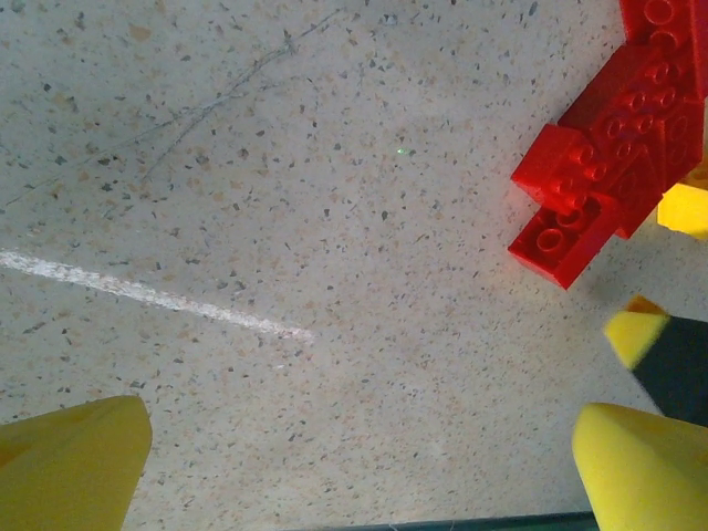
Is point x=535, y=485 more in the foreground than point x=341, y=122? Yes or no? no
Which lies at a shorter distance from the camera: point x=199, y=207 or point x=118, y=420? Pretty sure it's point x=118, y=420.
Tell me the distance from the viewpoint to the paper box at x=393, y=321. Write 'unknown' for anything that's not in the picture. unknown
